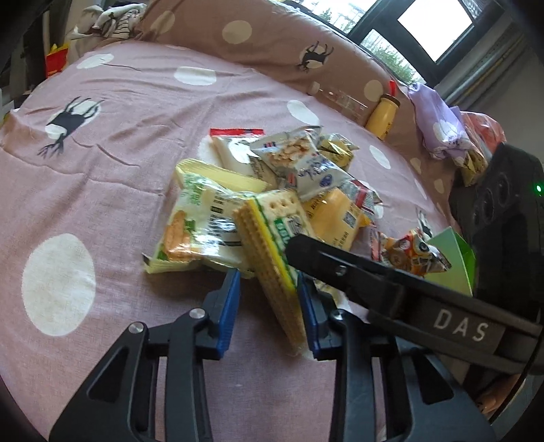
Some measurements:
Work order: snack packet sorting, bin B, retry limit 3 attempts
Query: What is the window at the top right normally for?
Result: It lets in daylight and gives a view outside.
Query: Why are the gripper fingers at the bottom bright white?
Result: They're black, not white.
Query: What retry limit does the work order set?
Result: 3 attempts
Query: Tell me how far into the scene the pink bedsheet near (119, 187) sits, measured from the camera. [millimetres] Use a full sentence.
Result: In this image, the depth of the pink bedsheet near (119, 187) is roughly 129 mm.
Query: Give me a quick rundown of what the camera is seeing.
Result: A pile of snack-style packets and wrappers sits on a pink sheet with pale dots and dark printed figures. Black gripper fingers and a dark cylindrical part reach in from the bottom and right. More items lie around the edges, and there's a window at the top right.
